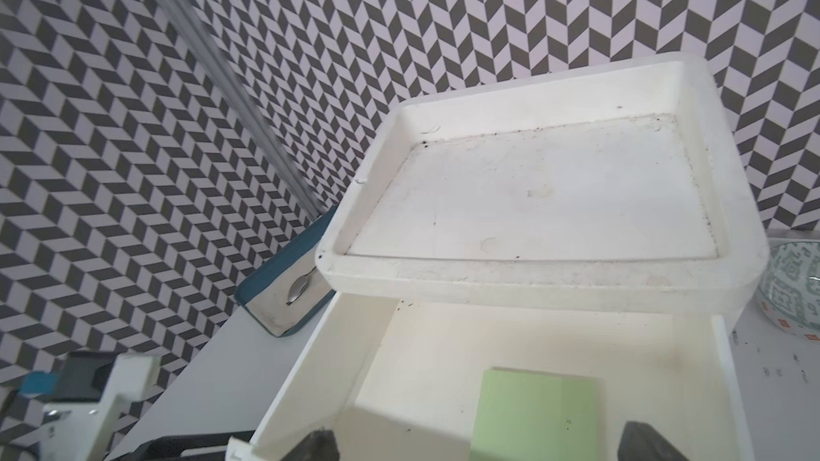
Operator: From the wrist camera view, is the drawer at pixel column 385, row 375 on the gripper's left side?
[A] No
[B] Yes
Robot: B
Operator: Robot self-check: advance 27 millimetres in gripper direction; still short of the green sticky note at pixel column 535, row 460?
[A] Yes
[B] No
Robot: A
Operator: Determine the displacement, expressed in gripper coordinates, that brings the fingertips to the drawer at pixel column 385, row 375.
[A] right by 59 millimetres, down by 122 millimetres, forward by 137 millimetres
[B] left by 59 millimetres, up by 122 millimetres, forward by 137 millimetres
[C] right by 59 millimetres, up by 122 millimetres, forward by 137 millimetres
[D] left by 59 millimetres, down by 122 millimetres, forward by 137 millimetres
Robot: D
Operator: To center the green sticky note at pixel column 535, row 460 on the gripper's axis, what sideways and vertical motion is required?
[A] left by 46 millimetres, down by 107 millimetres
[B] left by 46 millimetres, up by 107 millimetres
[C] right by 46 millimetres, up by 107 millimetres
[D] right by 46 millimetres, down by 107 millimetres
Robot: D
